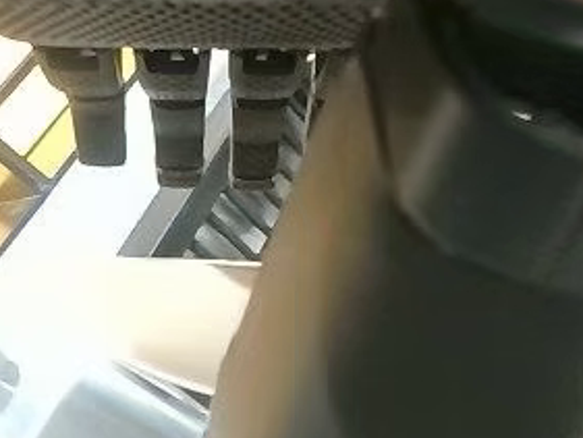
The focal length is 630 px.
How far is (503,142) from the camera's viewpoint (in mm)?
50

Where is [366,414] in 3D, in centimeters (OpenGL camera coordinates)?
(0.7, -1.9, -6.3)

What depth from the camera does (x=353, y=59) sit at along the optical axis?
0.206ft

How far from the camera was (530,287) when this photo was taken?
0.056 metres

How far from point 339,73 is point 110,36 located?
3.6cm

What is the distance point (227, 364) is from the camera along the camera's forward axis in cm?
7.9

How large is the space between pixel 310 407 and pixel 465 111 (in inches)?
1.33

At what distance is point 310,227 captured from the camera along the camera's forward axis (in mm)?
63

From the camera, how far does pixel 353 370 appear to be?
0.062 m

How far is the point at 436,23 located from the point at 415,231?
17mm

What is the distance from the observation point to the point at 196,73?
0.136 m

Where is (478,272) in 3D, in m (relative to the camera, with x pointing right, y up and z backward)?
(0.016, -0.005, -0.056)

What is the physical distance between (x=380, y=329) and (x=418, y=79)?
0.023m

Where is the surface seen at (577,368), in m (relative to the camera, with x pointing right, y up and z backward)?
(0.025, -0.013, -0.060)

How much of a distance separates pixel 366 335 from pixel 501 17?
3.0 centimetres

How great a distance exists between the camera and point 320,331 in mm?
63

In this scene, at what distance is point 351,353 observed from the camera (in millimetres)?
61
